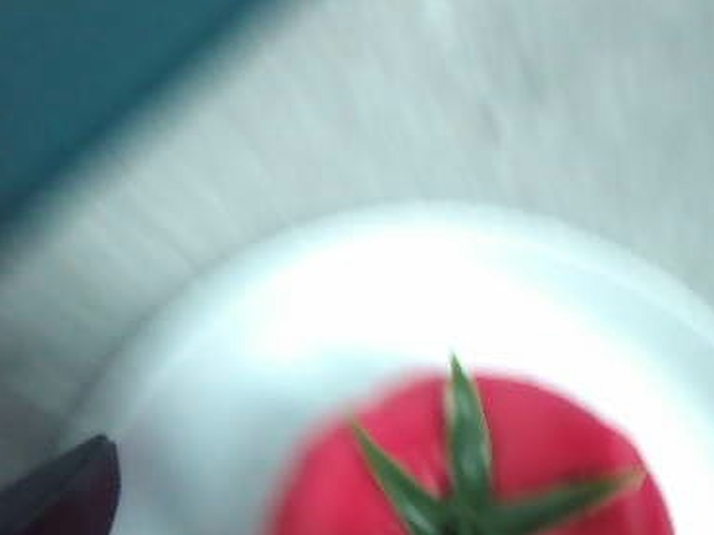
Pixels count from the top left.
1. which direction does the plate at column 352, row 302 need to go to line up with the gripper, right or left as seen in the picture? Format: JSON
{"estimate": "right"}
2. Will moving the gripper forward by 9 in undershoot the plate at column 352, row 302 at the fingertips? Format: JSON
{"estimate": false}
